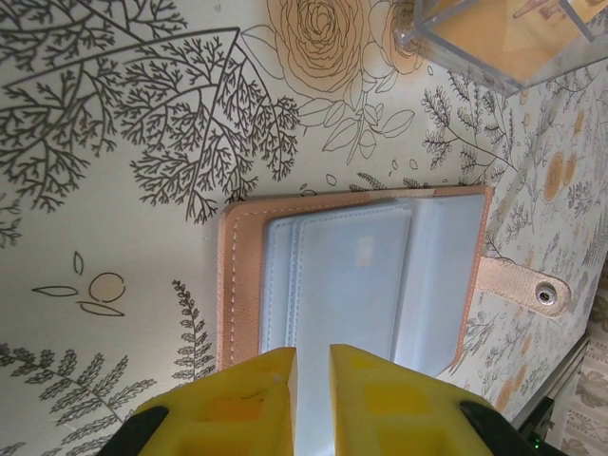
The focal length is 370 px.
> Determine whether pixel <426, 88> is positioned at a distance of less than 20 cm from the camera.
yes
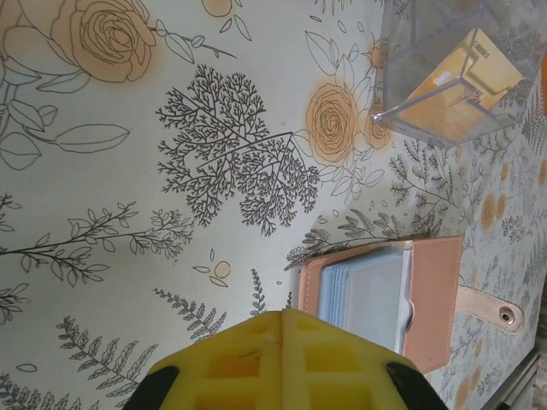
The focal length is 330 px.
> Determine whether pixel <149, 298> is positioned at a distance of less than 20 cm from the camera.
yes
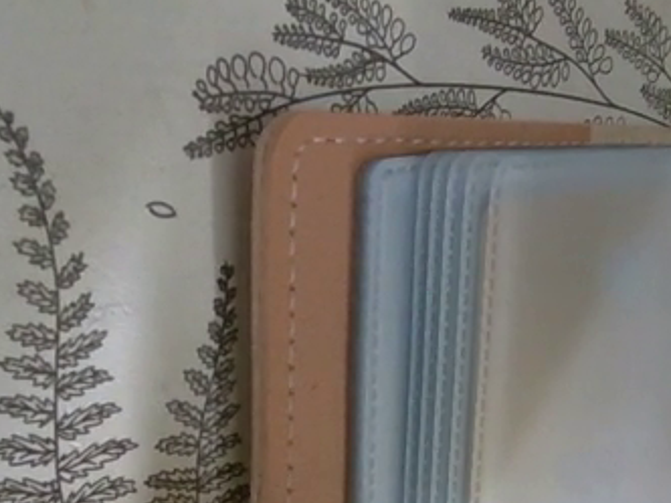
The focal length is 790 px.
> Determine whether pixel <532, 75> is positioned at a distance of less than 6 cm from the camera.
no
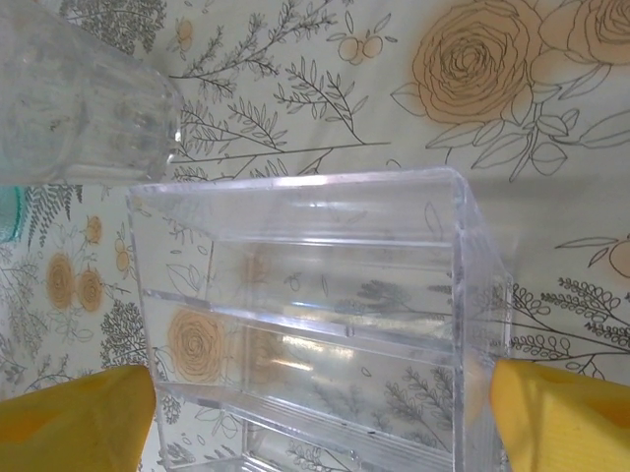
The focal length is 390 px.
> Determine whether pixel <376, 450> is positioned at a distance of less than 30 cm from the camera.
yes
